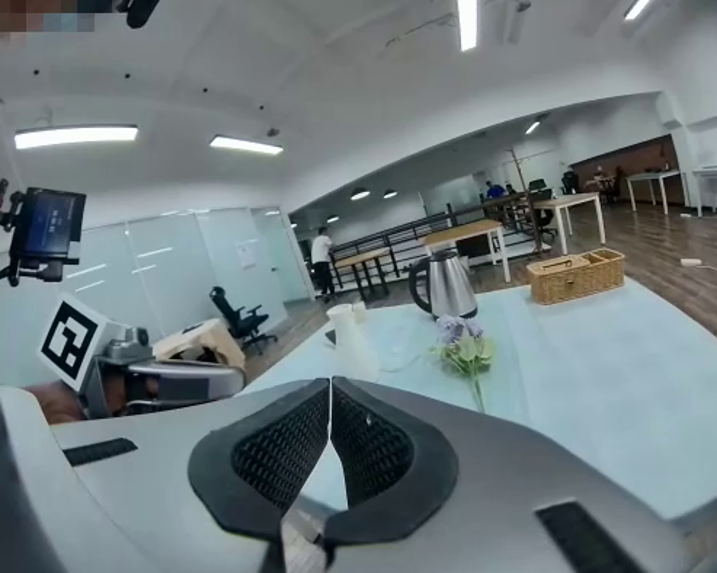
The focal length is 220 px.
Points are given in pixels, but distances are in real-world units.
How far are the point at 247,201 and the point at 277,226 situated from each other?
80.7 cm

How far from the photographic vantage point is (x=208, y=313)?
8.985 feet

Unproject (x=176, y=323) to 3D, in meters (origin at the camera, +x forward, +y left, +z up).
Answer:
(2.321, 2.371, -0.527)

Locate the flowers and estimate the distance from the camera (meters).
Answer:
(467, 348), 0.429 meters

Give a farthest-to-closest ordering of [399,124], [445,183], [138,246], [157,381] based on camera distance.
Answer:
[445,183] > [399,124] > [138,246] > [157,381]

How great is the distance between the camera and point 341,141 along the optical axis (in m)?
3.52

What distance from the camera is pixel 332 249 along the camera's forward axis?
4.52 meters

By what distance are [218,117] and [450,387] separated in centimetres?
392.7

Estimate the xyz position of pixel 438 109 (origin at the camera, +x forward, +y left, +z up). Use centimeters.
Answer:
(281.9, -133.7, 274.3)

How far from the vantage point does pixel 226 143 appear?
212.0 cm

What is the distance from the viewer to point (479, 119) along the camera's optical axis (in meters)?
2.69

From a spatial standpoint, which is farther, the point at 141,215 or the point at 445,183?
the point at 445,183

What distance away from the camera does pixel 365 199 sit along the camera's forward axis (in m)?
5.19

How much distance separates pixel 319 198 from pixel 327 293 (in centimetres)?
193.2

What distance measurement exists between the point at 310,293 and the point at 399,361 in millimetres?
4284

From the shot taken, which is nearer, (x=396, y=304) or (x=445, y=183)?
(x=396, y=304)

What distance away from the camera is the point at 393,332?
29.60 inches

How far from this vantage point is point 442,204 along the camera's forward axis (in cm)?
472.3
